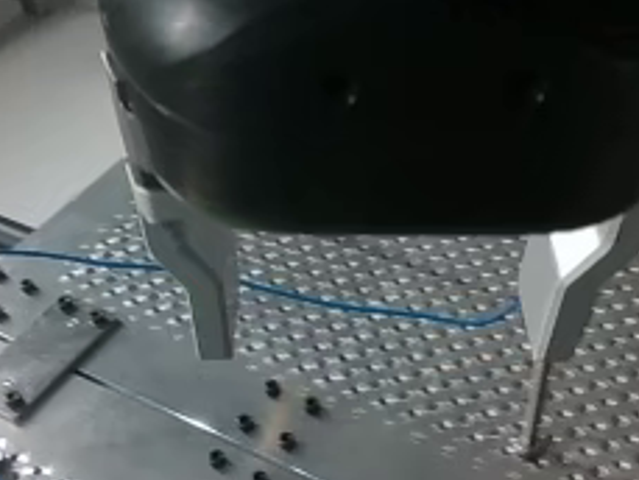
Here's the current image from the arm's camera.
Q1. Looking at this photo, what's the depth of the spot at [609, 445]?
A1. approx. 492 mm

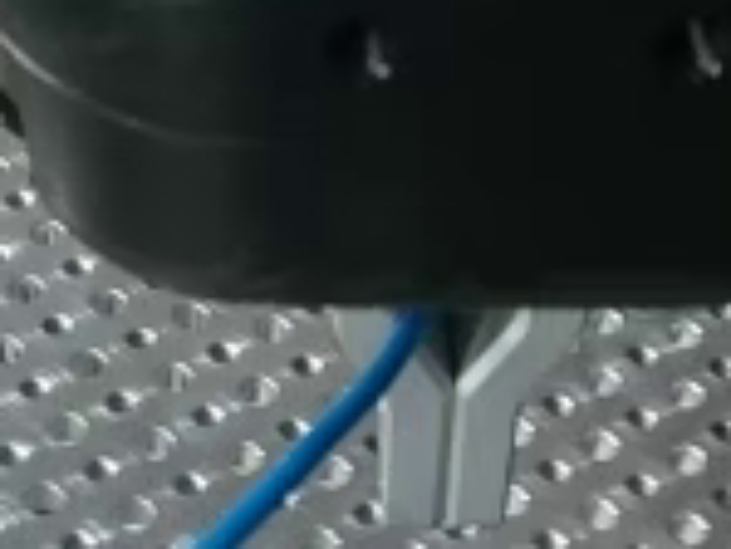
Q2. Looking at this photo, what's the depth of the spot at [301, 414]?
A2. approx. 340 mm

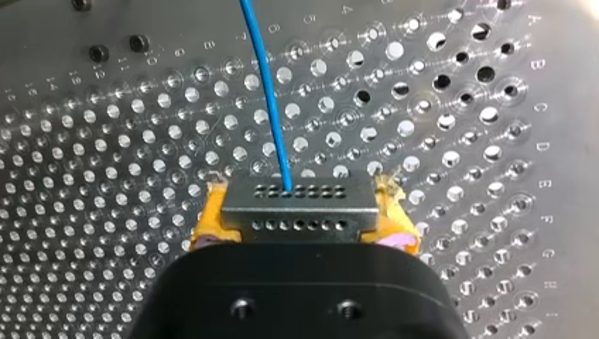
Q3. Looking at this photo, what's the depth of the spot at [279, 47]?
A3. approx. 231 mm

